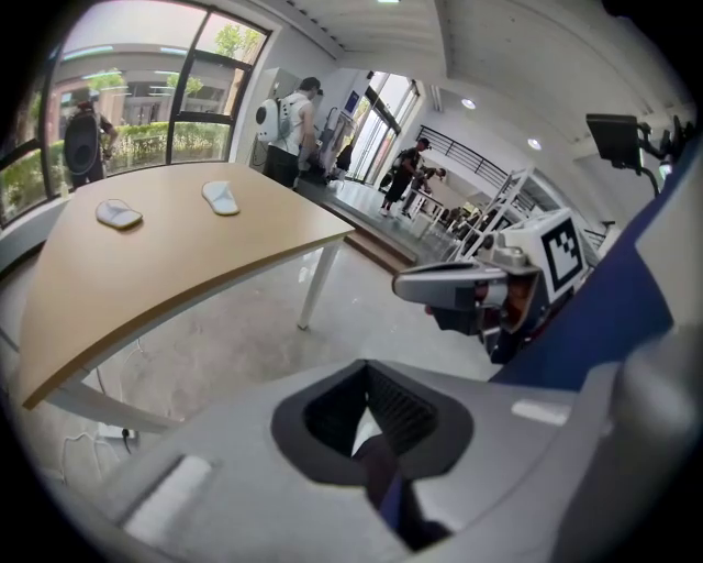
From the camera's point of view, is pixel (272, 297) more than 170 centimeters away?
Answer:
No
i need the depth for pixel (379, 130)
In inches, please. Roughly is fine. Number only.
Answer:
159
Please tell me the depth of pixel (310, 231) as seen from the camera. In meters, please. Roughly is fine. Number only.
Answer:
0.49
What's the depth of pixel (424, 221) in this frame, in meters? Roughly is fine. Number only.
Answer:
2.70
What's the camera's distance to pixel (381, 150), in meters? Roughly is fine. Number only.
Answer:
4.88
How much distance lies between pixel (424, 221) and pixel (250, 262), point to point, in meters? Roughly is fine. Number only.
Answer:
2.94
